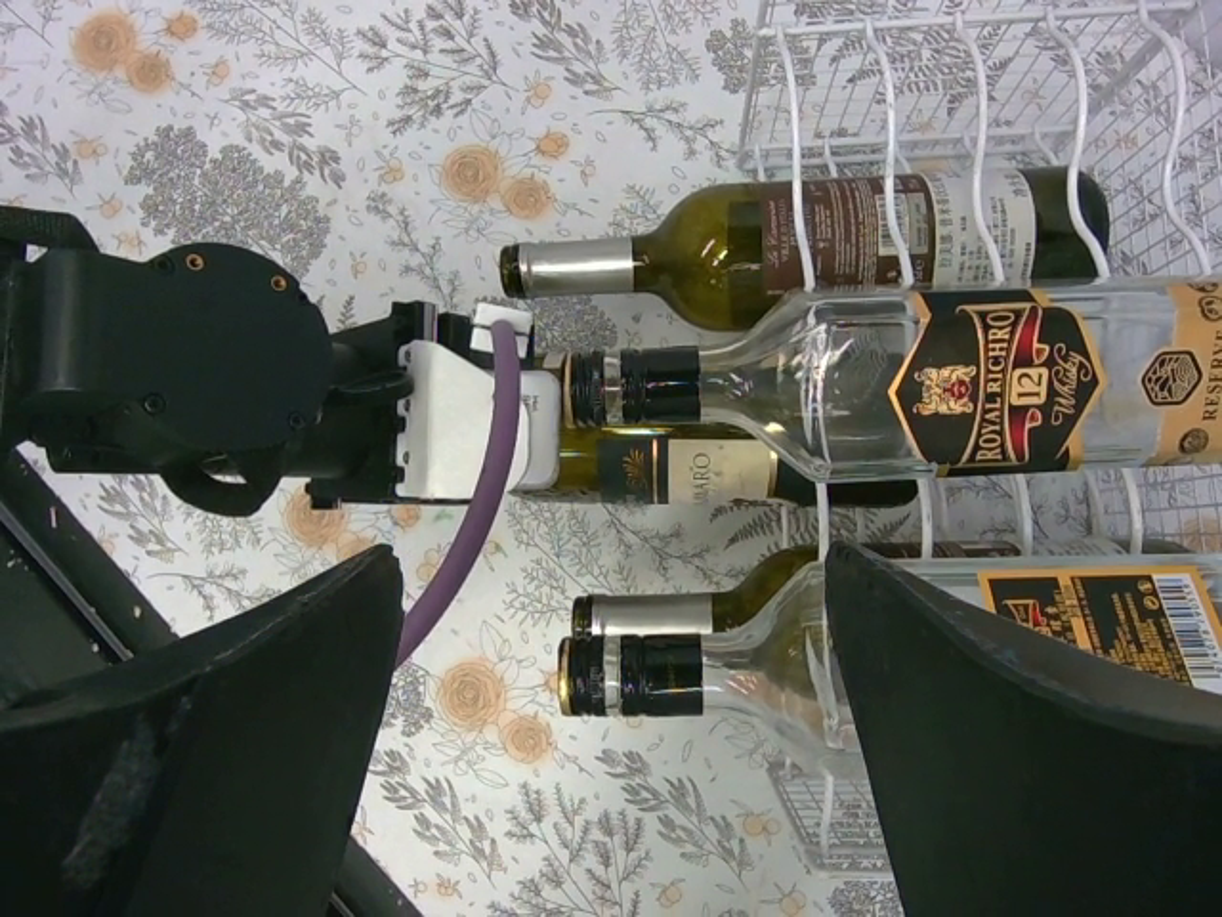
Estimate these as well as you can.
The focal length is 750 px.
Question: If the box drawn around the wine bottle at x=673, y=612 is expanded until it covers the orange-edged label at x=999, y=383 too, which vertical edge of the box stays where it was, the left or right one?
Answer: Left.

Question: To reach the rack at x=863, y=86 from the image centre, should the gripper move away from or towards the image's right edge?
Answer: Towards.

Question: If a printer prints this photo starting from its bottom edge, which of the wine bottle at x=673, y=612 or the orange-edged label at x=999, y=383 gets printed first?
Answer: The wine bottle.

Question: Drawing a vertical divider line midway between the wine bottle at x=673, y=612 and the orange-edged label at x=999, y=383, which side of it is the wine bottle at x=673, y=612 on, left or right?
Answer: Left.

